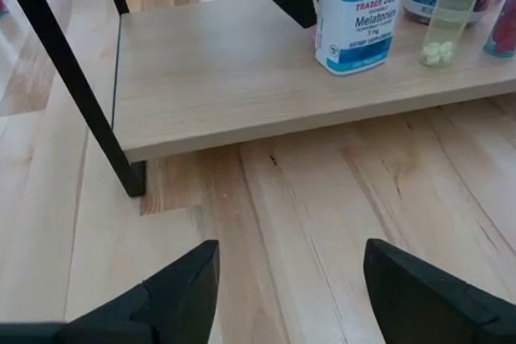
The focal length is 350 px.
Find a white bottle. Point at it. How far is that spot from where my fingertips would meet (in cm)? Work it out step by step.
Where the fingertips would meet: at (299, 255), depth ~ 10.9 cm
White bottle: at (356, 22), depth ~ 22.8 cm
Ahead = object depth - fingertip depth = 22.8 - 10.9 = 11.9 cm
Right of the fingertips ~ 4.8 cm
Down from the fingertips ~ -13.1 cm
Total distance = sqrt(ahead**2 + right**2 + down**2) = sqrt(11.9**2 + 4.8**2 + (-13.1)**2) = 18.3 cm
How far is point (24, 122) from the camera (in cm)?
31.3
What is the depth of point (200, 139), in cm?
22.7
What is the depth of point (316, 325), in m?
0.19
